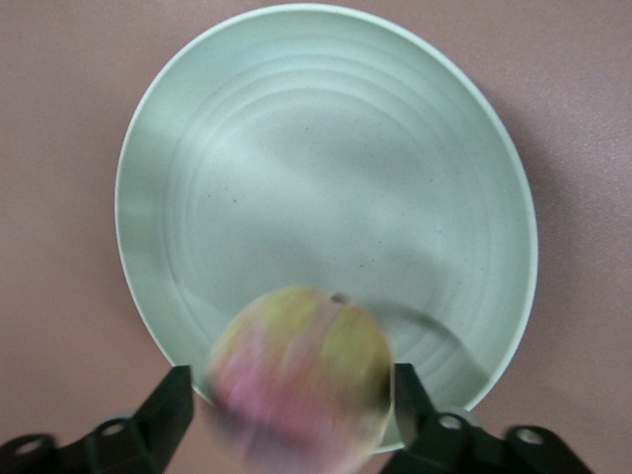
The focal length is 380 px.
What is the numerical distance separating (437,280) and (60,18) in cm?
28.8

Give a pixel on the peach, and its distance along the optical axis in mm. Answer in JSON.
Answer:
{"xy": [302, 379], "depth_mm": 132}

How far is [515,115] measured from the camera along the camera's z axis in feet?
0.527

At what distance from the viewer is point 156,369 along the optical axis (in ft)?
0.928

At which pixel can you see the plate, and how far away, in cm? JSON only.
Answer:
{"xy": [326, 187], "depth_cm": 19.8}

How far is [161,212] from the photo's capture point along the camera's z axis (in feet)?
0.769

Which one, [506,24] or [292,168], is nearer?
[506,24]

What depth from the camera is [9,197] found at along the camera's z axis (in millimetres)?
310

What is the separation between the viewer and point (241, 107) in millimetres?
204

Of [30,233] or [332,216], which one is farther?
[30,233]

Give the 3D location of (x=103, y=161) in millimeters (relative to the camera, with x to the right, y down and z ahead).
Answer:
(-148, -53, 261)

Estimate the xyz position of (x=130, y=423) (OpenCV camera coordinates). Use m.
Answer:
(-0.055, 0.054, 0.112)

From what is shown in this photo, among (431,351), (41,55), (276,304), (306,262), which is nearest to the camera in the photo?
(276,304)

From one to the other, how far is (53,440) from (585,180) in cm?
20.5

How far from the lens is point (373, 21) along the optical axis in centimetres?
15.2

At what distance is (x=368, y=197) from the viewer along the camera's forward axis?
7.50 inches

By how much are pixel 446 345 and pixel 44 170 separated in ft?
1.001

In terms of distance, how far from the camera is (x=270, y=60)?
0.613 ft
